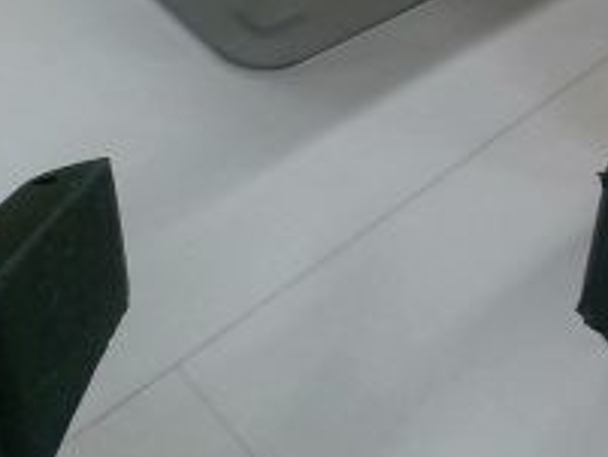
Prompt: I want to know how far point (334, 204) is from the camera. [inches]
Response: 8.0 inches

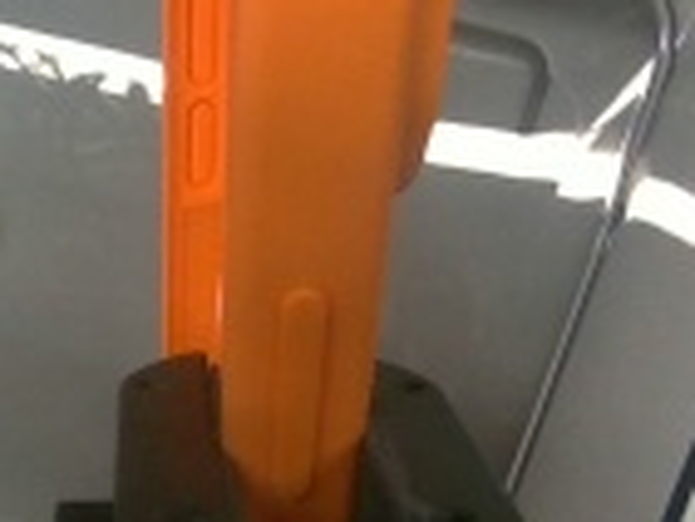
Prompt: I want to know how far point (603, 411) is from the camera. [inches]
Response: 7.9 inches

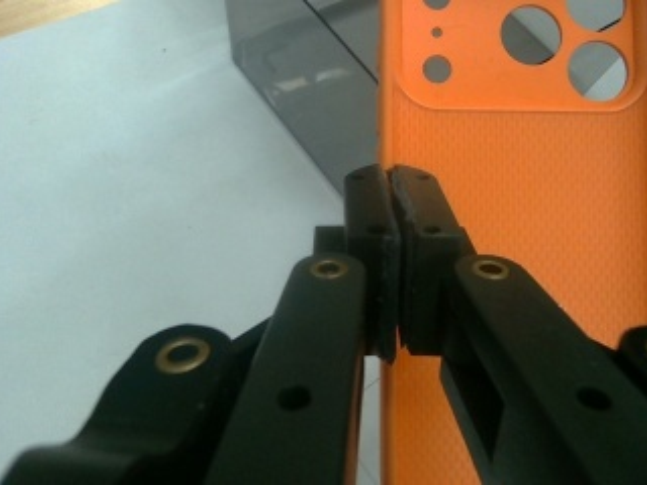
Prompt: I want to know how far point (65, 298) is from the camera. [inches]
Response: 8.8 inches

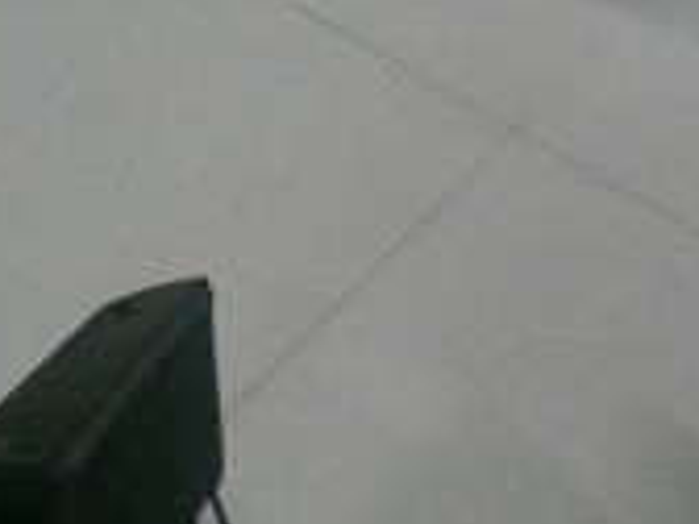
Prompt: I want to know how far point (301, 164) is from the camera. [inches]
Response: 6.4 inches

